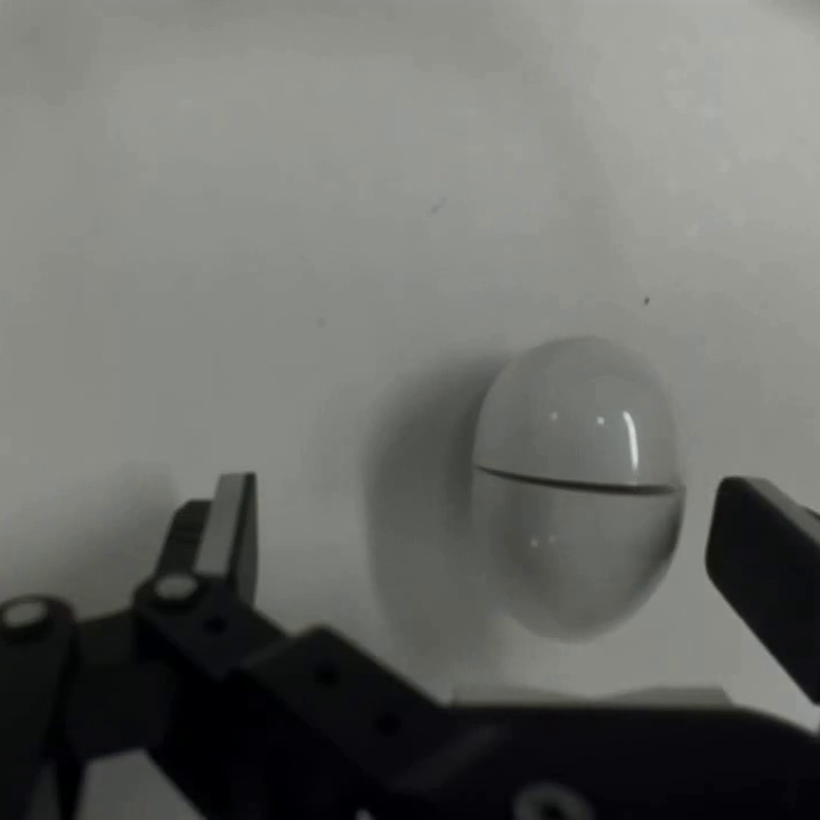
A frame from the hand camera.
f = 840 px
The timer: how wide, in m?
0.040 meters
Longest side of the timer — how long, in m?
0.058 meters
